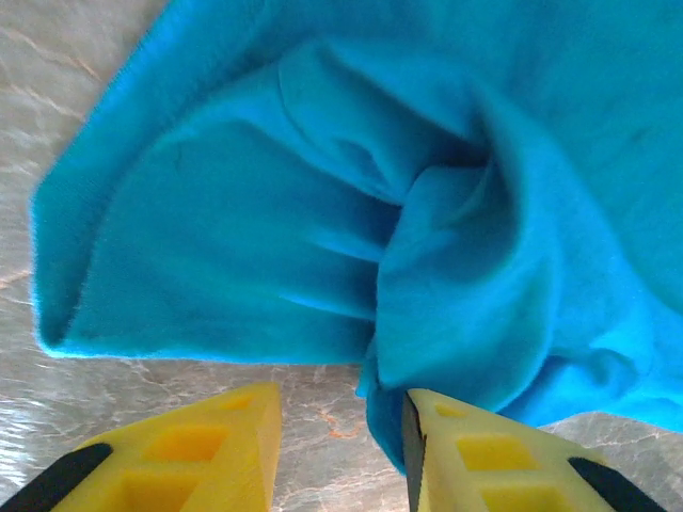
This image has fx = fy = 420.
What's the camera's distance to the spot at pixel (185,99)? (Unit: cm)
The camera is 10.2 cm from the spot at pixel (185,99).

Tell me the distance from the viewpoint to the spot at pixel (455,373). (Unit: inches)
Looks like 4.6 in.

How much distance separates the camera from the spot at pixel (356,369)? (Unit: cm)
The depth is 17.1 cm.

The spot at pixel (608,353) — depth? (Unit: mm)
It's 154 mm away.

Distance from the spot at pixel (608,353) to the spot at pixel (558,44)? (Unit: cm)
The distance is about 11.0 cm.

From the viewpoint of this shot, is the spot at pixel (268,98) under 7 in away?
yes

